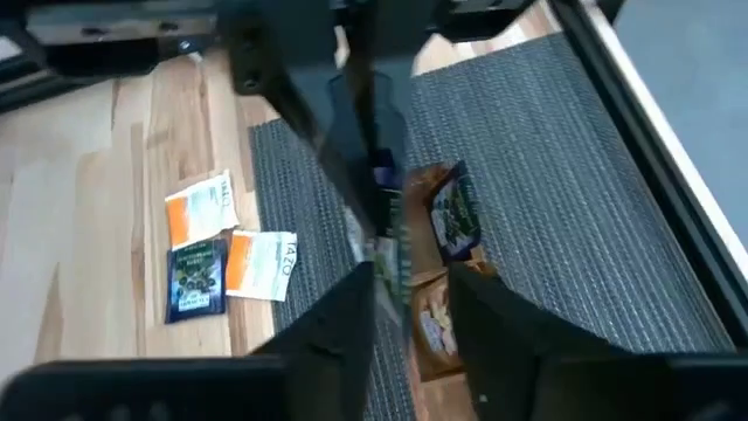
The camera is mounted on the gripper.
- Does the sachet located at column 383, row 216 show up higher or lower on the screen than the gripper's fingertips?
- In the image, the sachet located at column 383, row 216 appears higher than the gripper's fingertips.
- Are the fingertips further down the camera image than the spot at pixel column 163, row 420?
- No.
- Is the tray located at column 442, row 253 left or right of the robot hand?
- Confirmed: right.
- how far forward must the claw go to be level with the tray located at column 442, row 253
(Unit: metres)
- About 0.199 m.
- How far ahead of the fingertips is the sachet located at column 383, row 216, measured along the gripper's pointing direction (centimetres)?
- 1.9 cm along the approach axis.
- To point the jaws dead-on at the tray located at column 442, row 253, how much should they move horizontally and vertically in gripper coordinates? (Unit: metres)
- You'd move 0.043 m to the right and 0.093 m down.
